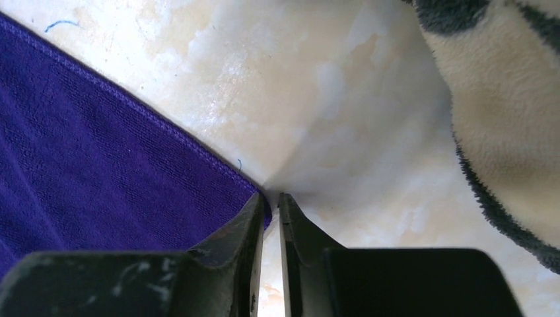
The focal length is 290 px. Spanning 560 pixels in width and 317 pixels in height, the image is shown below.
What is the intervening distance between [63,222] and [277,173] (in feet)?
0.442

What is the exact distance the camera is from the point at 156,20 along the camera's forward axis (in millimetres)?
129

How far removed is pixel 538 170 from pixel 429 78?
67mm

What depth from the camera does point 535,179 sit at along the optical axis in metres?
0.072

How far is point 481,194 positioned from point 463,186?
0.182ft

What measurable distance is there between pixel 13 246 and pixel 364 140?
0.732ft

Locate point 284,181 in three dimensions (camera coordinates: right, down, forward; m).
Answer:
(0.002, 0.011, 0.148)

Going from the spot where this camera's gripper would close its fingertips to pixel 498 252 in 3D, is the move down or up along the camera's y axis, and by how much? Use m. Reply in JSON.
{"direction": "down", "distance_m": 0.028}

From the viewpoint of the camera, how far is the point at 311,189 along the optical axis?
148 millimetres

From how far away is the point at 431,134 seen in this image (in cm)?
13.3

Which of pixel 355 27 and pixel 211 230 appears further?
pixel 211 230

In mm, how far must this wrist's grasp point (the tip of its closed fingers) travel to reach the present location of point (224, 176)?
28

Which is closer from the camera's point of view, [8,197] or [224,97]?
[224,97]

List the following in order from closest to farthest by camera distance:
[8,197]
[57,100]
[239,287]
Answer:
[239,287]
[57,100]
[8,197]

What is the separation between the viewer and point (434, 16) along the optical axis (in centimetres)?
7.2

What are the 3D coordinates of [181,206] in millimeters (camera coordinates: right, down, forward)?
(-55, 26, 159)

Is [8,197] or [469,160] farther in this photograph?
[8,197]

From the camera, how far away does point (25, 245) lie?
7.01 inches

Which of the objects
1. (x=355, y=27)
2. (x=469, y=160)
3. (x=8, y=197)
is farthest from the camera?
(x=8, y=197)

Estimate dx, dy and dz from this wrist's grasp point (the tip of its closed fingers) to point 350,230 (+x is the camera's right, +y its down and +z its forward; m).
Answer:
(0.042, 0.017, 0.005)

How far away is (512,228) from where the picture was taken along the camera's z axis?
0.087m

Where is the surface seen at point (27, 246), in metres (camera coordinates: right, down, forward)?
(-0.159, 0.054, 0.178)

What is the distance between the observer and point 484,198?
0.298 feet

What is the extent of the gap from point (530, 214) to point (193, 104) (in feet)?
0.442

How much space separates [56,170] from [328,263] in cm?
17.9

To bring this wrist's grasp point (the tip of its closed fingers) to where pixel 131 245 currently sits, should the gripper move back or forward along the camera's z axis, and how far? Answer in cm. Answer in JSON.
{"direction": "forward", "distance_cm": 2.1}

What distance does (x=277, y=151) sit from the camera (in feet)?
0.471
